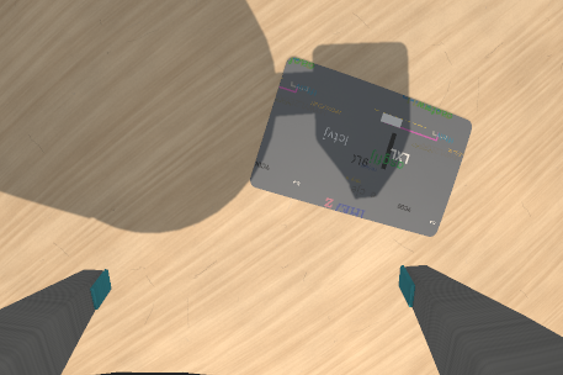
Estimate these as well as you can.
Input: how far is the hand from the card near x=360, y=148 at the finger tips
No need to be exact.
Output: about 3 in
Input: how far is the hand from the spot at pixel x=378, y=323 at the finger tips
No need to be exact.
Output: about 3 in
